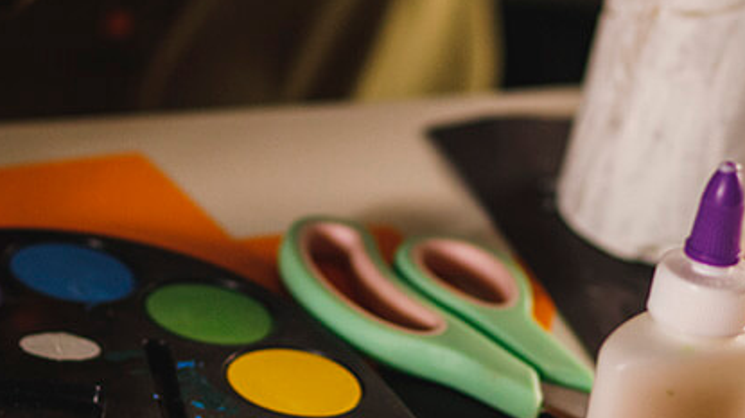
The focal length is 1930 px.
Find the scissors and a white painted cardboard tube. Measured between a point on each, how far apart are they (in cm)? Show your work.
Scissors: at (433, 314), depth ≈ 46.8 cm
White painted cardboard tube: at (693, 51), depth ≈ 50.1 cm
Offset in the image plane ≈ 9.6 cm
Depth offset = 50.1 - 46.8 = 3.3 cm
Distance = √(offset in the image plane² + depth offset²) = √(9.6² + 3.3²) = 10.2 cm
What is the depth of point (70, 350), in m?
0.43
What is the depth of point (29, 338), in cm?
43.7
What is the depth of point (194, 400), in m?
0.42
